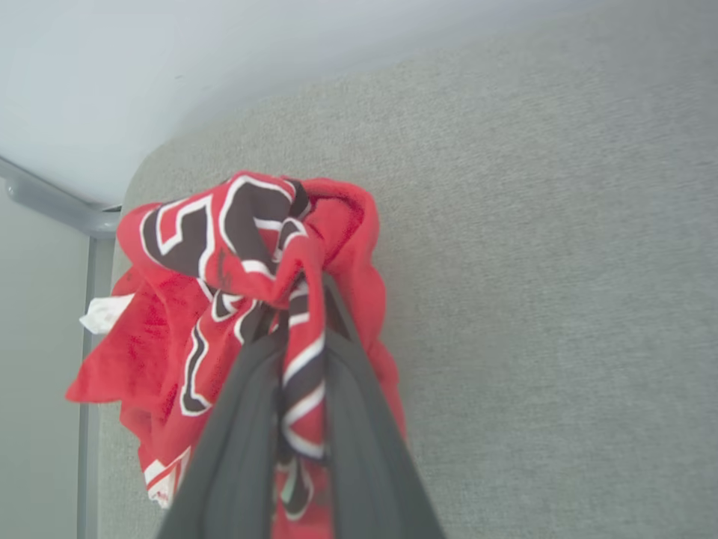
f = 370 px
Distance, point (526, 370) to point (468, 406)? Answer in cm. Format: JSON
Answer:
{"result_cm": 3.6}
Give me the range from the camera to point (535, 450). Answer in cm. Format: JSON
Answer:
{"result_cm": 19.5}
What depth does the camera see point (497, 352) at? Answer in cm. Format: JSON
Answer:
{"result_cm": 21.0}
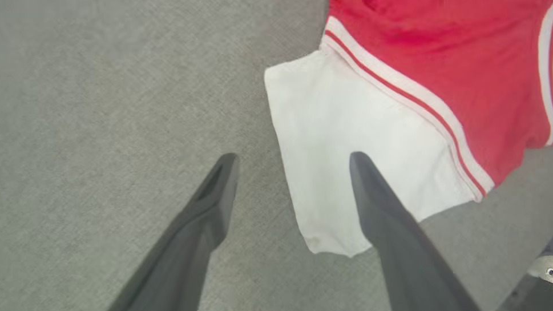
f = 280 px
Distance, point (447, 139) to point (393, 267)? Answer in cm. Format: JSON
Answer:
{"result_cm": 15.1}
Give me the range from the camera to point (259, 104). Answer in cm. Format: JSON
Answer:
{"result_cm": 20.3}
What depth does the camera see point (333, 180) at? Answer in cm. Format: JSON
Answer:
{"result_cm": 19.4}
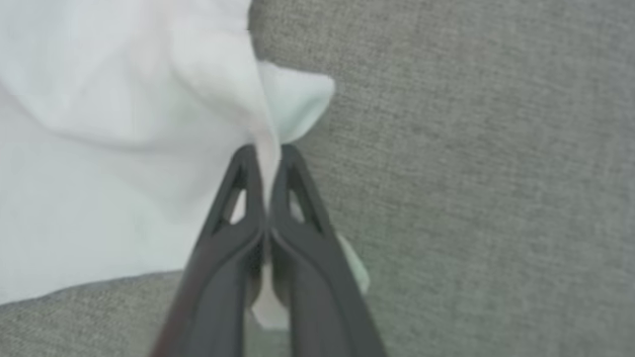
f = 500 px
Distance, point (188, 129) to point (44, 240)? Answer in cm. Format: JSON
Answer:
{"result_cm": 5.3}
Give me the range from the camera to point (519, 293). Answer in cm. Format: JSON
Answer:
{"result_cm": 14.5}
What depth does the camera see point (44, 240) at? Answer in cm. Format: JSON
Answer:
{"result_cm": 12.9}
